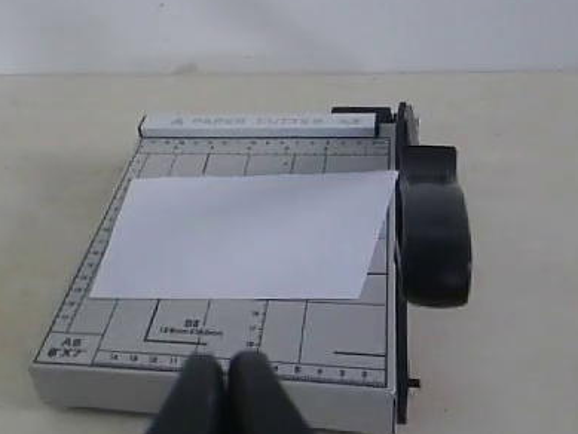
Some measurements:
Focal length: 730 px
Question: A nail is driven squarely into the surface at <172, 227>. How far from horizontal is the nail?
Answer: 89°

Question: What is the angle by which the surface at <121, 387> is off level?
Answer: 89°

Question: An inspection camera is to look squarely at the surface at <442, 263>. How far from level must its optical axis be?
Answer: 52°

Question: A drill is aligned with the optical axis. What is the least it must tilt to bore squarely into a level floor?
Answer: 51°

